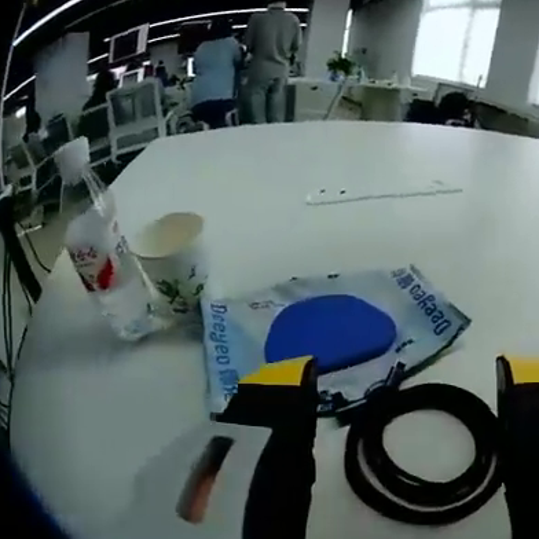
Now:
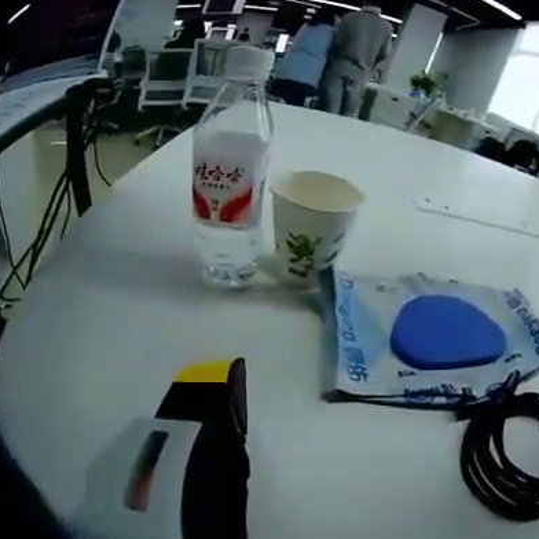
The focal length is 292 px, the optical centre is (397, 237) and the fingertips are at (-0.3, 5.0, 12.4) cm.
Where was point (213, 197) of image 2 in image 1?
[89, 273]
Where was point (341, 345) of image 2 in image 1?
[214, 371]
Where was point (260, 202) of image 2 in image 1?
[126, 263]
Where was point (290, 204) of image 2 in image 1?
[142, 257]
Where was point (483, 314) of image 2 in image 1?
[367, 304]
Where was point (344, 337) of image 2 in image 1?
[218, 362]
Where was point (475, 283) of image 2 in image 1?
[360, 271]
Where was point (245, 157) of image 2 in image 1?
[95, 234]
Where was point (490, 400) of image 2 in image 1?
[366, 403]
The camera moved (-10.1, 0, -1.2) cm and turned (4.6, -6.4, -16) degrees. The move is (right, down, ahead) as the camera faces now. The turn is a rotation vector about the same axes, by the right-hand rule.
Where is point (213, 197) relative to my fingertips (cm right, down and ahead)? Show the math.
Same point in image 1: (89, 273)
Lens distortion: too large to triangulate
Estimated depth ≈ 15.8 cm
Right of the camera ≈ -11.7 cm
Down from the camera ≈ -2.6 cm
Offset = (right, down, depth) - fingertips = (-11.7, -2.6, 15.8) - (-0.3, 5.0, 12.4) = (-11.4, -7.6, 3.4) cm
If I closed now, would that point be between the fingertips? no
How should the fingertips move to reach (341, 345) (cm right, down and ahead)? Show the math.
Same point in image 1: (214, 371)
Lens distortion: too large to triangulate
Estimated depth ≈ 18.8 cm
Right of the camera ≈ -3.8 cm
Down from the camera ≈ 7.4 cm
Offset = (right, down, depth) - fingertips = (-3.8, 7.4, 18.8) - (-0.3, 5.0, 12.4) = (-3.5, 2.4, 6.4) cm
If I closed now, would that point be between the fingertips? no
